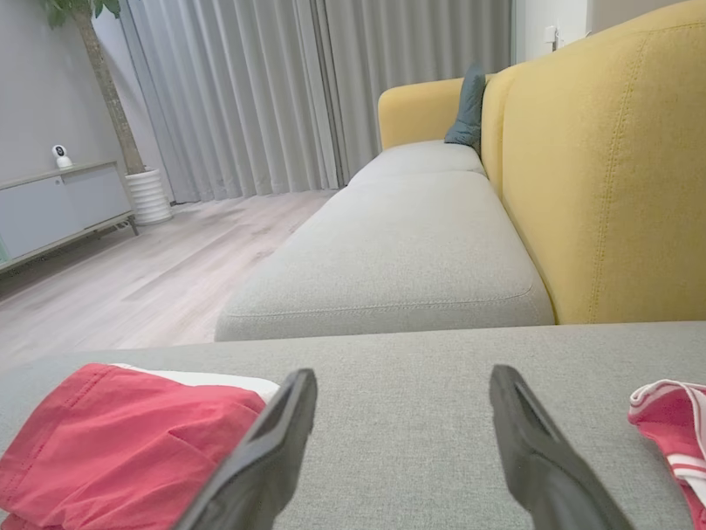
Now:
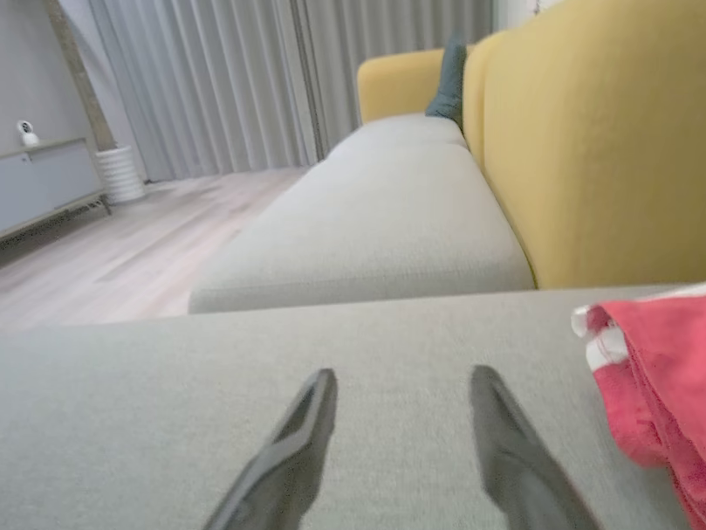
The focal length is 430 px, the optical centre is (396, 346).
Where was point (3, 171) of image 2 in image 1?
[38, 193]
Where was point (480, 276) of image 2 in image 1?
[500, 307]
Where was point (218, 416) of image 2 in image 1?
hidden
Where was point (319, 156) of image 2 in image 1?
[340, 180]
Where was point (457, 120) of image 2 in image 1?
[476, 147]
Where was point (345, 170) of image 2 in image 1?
[366, 198]
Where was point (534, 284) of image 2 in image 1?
[554, 316]
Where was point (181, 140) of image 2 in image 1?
[207, 163]
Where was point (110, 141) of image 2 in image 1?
[139, 164]
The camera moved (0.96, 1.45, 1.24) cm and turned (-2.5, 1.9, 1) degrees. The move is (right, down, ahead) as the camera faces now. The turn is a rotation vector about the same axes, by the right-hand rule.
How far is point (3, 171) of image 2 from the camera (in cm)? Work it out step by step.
Same point in image 1: (38, 193)
Lens distortion: too large to triangulate
Estimated depth ≈ 211.2 cm
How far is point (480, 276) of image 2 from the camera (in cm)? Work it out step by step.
Same point in image 1: (500, 307)
Lens distortion: small
With the camera's turn undone = (500, 307) rotated by (2.5, -1.9, -1) degrees = (485, 287)
Shift in y = 287 - 276 = 11 px
Pixels from centre = 287 - 346 = -59 px
Depth = (focal length × move down - pixels from centre × move ahead) / shift = (430 × 1.45 - (-59) × 1.24) / 11 = (623.5 - (-73.16)) / 11 = 696.66 / 11 = 63.3 cm
